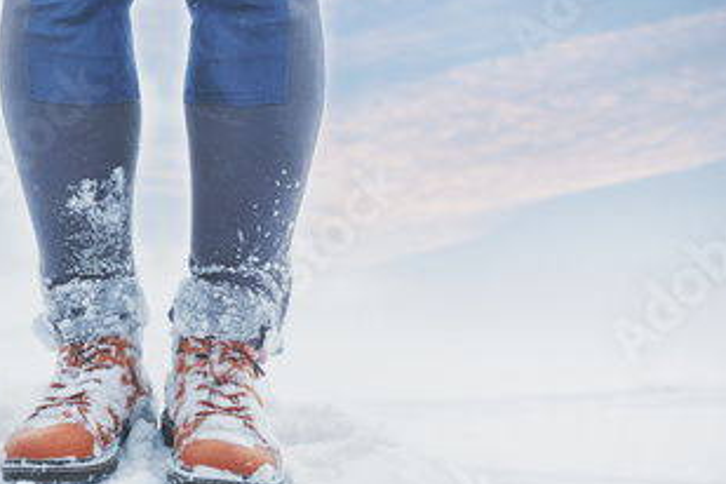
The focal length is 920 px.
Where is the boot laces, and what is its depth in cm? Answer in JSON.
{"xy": [83, 374], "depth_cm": 118.1}
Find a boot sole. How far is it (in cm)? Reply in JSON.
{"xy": [210, 482], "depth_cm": 104.1}
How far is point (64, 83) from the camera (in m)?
1.153
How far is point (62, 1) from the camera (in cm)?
114.3
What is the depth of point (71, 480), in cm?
107.6
